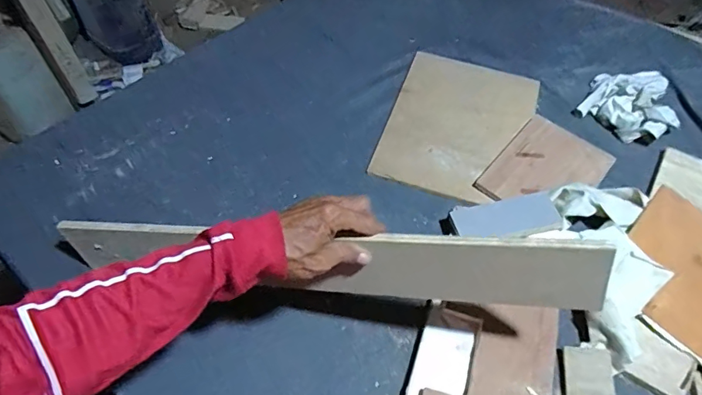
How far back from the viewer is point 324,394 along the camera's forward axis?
560mm

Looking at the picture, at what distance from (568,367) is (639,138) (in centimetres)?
44.5

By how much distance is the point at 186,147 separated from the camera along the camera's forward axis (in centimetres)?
77.7

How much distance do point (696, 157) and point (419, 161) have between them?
1.495 feet

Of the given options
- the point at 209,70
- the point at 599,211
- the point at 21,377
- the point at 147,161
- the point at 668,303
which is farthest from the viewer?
the point at 209,70

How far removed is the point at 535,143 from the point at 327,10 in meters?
0.508

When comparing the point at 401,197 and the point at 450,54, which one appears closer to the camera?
the point at 401,197

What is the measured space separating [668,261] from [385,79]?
1.766 feet

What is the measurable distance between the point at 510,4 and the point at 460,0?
0.117 metres

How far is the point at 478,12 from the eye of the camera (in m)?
1.009

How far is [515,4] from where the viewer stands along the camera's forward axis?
1040 millimetres

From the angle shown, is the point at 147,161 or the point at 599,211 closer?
the point at 599,211

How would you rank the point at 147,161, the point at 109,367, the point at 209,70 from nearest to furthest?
1. the point at 109,367
2. the point at 147,161
3. the point at 209,70

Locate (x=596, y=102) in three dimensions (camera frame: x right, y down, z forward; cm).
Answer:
(43.8, -17.0, 83.4)

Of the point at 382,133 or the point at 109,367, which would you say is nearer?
the point at 109,367

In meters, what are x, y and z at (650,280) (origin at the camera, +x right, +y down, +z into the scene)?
(0.387, 0.107, 0.604)

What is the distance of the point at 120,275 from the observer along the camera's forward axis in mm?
392

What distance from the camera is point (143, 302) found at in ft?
1.262

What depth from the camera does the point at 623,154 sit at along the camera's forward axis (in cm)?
80.9

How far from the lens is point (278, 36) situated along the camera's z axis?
0.916 meters

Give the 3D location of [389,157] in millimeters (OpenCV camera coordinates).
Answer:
(63, -66, 765)

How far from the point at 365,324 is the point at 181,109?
0.489 meters

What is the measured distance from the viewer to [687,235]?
646 millimetres
